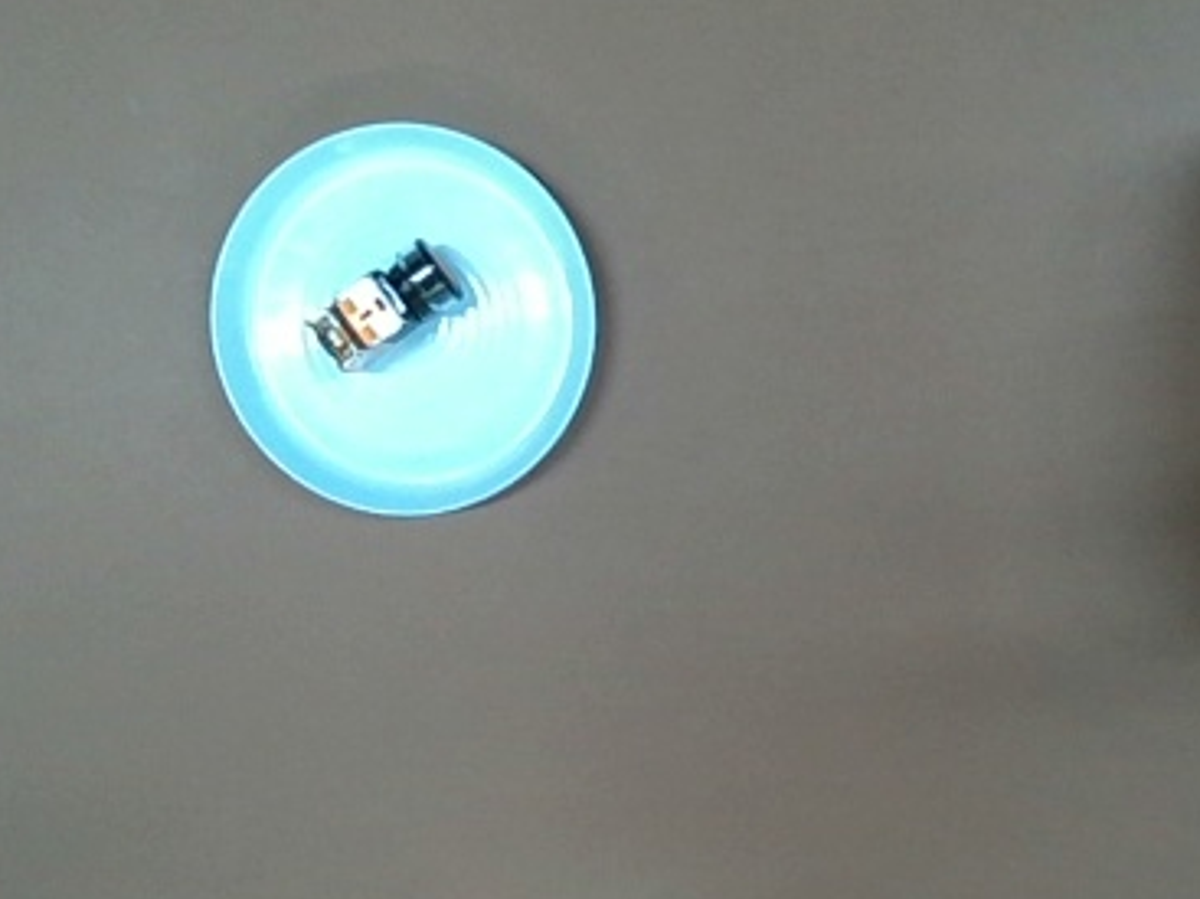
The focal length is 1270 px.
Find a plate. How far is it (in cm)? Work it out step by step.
Position in the image: (488, 423)
Edges: (403, 122), (403, 514)
Size in pixels = 514 − 122 = 392 px
Actual size ≈ 18.5 cm
Depth = focal length × actual size ÷ size in pixels = 1270 × 18.5 ÷ 392 = 59.9 cm
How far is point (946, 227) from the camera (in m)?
0.607
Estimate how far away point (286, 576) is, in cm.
63.6
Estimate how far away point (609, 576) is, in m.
0.632
